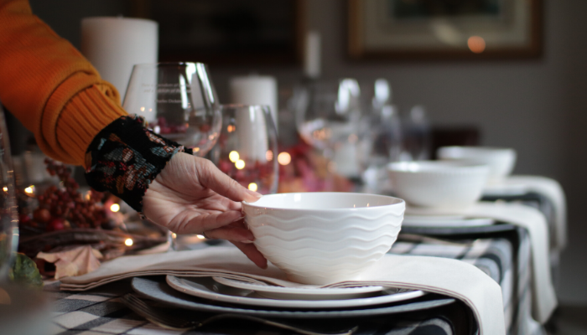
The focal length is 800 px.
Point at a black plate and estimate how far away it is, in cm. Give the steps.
Location: (212, 306)
Opposite edges: (134, 289), (454, 301)
Span in pixels = √((454 - 134)² + (301 - 289)²) = 320 px
Actual span ≈ 28.7 cm
Distance from the camera = focal length × actual span / span in pixels = 800 × 28.7 / 320 = 71.8 cm
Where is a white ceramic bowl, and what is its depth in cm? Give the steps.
Location: (324, 232)
Opposite edges: (253, 234), (399, 229)
Span in pixels = √((399 - 253)² + (234 - 229)²) = 146 px
Actual span ≈ 13.8 cm
Distance from the camera = focal length × actual span / span in pixels = 800 × 13.8 / 146 = 75.6 cm
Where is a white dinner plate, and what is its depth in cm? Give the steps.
Location: (254, 298)
Opposite edges: (168, 283), (420, 296)
Span in pixels = √((420 - 168)² + (296 - 283)²) = 252 px
Actual span ≈ 23.2 cm
Distance from the camera = focal length × actual span / span in pixels = 800 × 23.2 / 252 = 73.7 cm
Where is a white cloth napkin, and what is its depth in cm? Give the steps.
Location: (537, 244)
Opposite edges: (480, 202), (557, 302)
Span in pixels = √((557 - 480)² + (302 - 202)²) = 126 px
Actual span ≈ 19.7 cm
Distance from the camera = focal length × actual span / span in pixels = 800 × 19.7 / 126 = 125.1 cm
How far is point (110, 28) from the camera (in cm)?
112.1
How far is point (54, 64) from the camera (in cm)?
95.8
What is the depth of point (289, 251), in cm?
75.6
